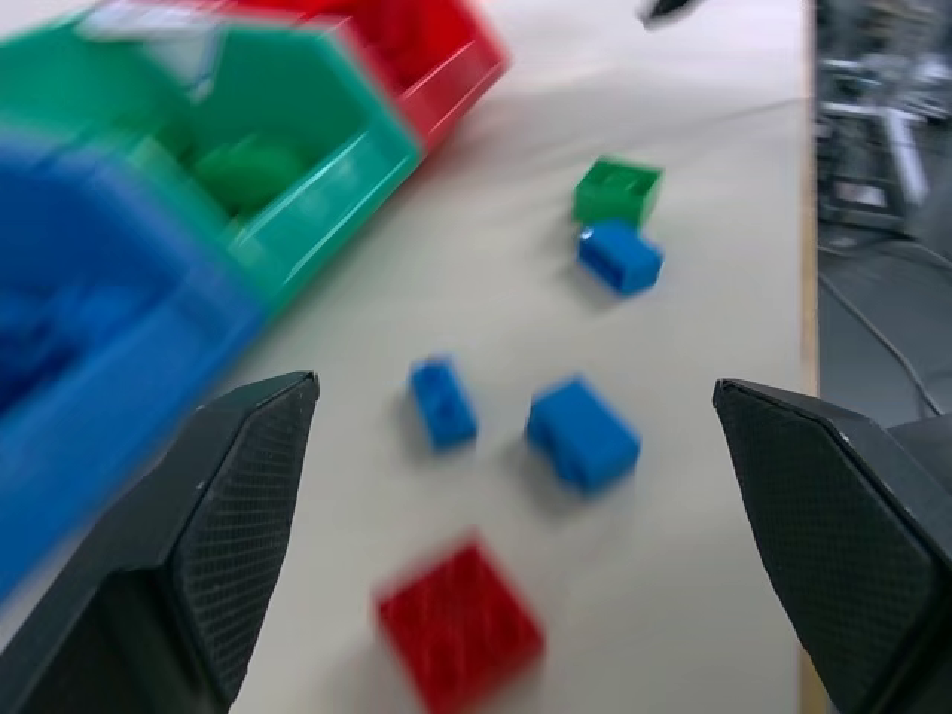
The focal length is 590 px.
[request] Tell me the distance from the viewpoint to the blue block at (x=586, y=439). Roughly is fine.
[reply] 18 cm
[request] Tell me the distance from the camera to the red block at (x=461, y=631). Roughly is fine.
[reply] 14 cm
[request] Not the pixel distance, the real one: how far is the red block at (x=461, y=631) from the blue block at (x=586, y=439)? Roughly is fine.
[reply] 7 cm
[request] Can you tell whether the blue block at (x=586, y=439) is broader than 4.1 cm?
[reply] nope
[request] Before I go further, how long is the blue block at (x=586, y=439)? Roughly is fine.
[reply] 4 cm
